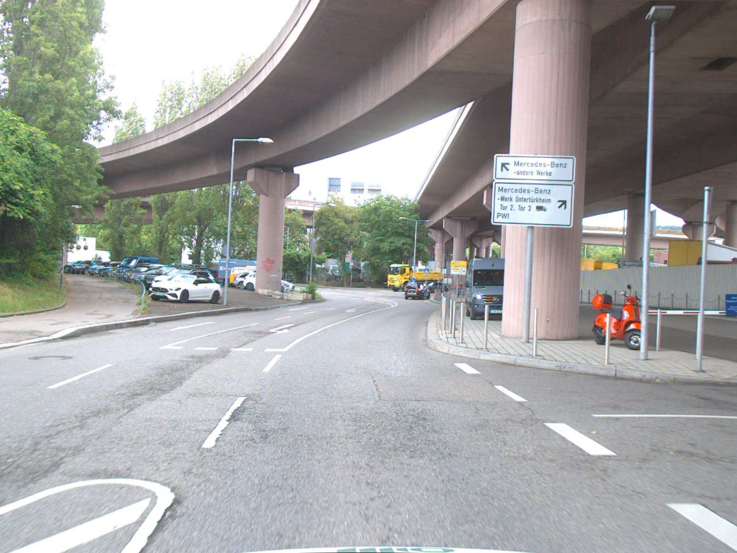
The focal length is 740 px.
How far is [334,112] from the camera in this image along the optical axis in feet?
138

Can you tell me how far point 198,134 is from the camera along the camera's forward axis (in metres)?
56.7

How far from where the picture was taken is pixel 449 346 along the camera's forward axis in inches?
653

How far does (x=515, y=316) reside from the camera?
19.6 m

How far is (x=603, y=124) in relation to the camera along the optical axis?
38.3m

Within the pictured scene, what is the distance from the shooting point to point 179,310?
1239 inches

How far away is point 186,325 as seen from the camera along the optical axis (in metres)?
25.5

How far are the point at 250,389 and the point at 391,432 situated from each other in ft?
11.5

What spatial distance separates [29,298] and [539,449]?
2341 cm

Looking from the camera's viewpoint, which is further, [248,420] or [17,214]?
[17,214]

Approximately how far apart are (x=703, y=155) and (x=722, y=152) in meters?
3.03

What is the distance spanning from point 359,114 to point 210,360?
25.1 meters

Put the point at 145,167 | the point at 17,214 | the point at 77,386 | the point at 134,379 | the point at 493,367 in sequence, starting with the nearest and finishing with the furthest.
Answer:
the point at 77,386 → the point at 134,379 → the point at 493,367 → the point at 17,214 → the point at 145,167

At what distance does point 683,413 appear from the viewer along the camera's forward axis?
9319 mm

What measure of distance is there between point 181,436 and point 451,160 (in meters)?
66.6

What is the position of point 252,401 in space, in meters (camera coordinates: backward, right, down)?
(-9.46, -1.47, 1.51)

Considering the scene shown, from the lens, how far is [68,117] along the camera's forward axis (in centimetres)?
3045

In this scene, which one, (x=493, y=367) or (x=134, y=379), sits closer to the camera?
(x=134, y=379)

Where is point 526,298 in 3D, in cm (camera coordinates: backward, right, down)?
(-1937, 409, 56)

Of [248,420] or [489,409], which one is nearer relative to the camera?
[248,420]

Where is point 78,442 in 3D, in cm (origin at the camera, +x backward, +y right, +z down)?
(-707, -276, 151)

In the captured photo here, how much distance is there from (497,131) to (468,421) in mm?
48410

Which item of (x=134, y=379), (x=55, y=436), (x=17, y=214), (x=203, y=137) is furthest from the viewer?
(x=203, y=137)
